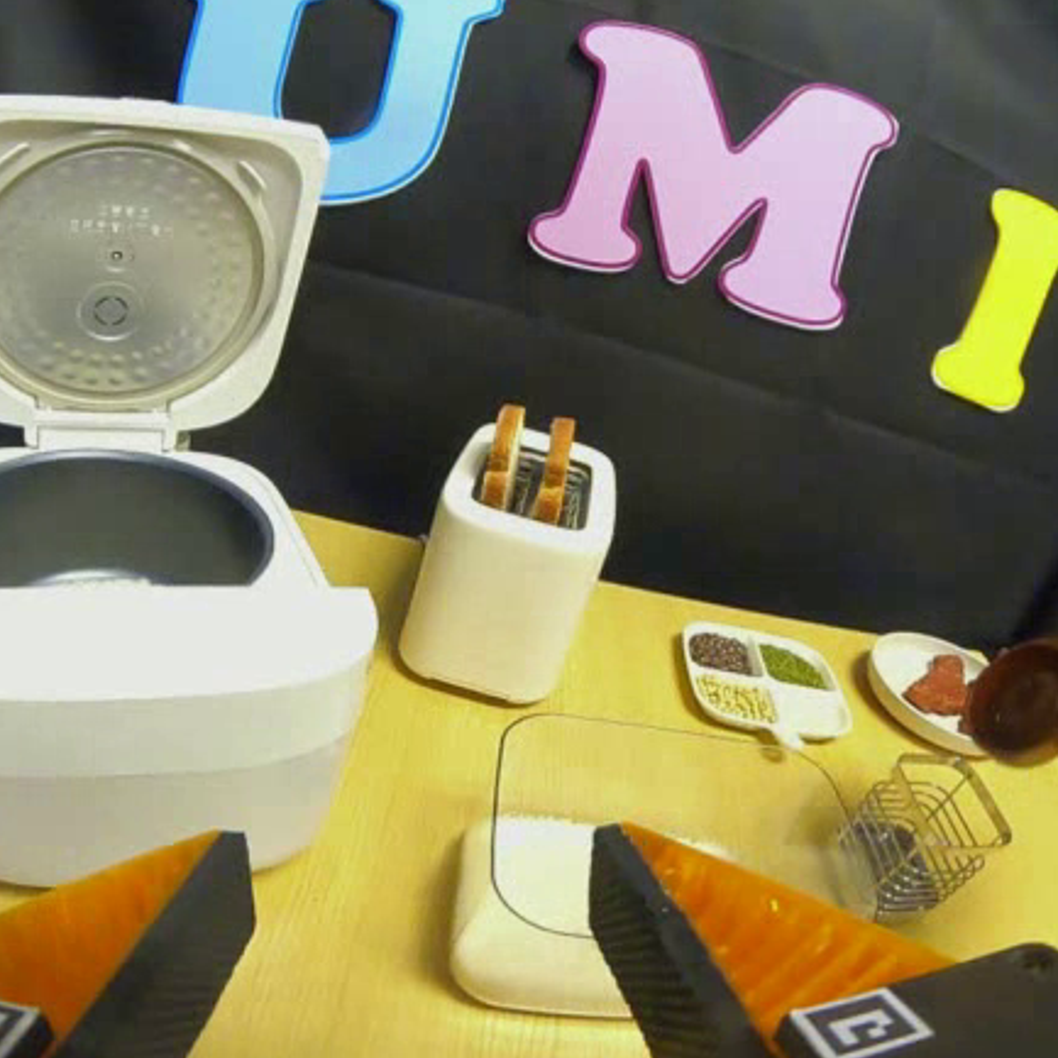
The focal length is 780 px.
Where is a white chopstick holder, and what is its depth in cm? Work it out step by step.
Position in the image: (514, 590)
Edge pixels: (428, 531), (594, 580)
Apparent span = √((594 − 428)² + (580 − 531)²) = 173 px
Real span ≈ 11.9 cm
Depth = focal length × real span ÷ apparent span = 780 × 11.9 ÷ 173 = 53.7 cm
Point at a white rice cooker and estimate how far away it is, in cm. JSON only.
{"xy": [106, 692], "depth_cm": 24.8}
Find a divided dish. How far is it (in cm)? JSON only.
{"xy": [763, 678], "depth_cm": 62.1}
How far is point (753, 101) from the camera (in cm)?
63.4
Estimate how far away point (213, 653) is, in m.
0.268
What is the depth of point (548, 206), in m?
0.712
